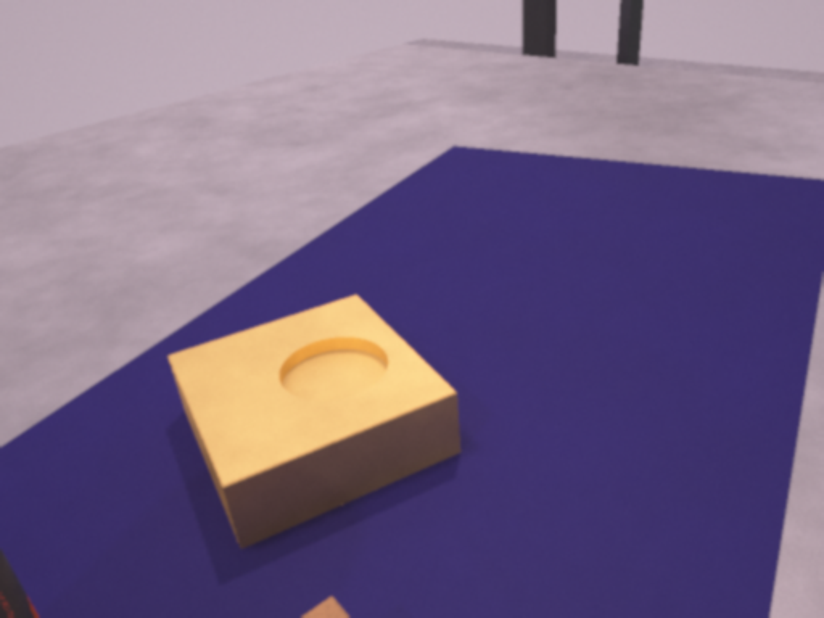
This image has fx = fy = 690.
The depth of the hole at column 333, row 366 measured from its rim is 0.6 centimeters.
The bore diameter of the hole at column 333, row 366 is 4.1 centimeters.
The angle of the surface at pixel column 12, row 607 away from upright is 0 degrees.
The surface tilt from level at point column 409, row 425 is 90 degrees.
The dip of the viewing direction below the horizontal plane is 30 degrees.
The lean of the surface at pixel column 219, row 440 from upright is 90 degrees.
